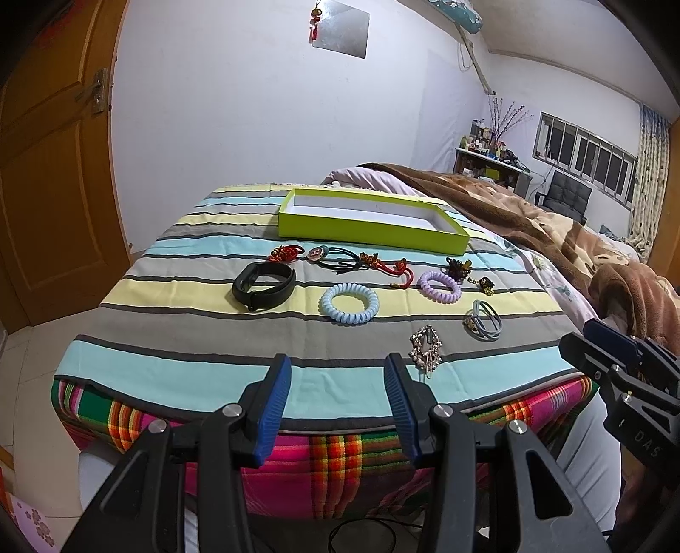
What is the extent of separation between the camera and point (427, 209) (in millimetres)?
463

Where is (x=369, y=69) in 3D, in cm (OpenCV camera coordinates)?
(22.1, -142.8, 121.6)

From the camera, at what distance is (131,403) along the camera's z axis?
0.123 metres

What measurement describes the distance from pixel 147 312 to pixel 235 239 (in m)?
0.159

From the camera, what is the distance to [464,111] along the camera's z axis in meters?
1.856

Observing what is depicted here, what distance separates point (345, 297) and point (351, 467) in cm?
15.7

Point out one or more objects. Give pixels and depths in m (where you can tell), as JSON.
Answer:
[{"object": "black wristband", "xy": [264, 285]}, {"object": "purple coil tie", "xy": [439, 286]}, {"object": "pale blue coil hair tie", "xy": [349, 303]}, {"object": "rhinestone clip", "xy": [426, 350], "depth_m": 0.200}, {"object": "cloth", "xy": [170, 362], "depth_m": 0.161}, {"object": "empty lime-green box", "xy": [370, 233], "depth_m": 0.339}]

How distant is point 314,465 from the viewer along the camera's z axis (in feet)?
0.412

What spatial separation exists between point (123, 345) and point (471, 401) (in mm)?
276

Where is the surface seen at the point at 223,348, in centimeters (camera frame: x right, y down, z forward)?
(-8.4, 4.2, 18.1)

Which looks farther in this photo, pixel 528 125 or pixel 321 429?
pixel 528 125

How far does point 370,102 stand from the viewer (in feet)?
4.516

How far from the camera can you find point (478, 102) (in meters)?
1.874

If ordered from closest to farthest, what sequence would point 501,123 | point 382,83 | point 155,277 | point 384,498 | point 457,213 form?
point 384,498, point 155,277, point 457,213, point 382,83, point 501,123

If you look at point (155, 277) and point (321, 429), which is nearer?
point (321, 429)

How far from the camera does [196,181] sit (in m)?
1.125

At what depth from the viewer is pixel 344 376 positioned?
0.568 feet

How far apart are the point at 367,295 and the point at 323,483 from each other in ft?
0.552
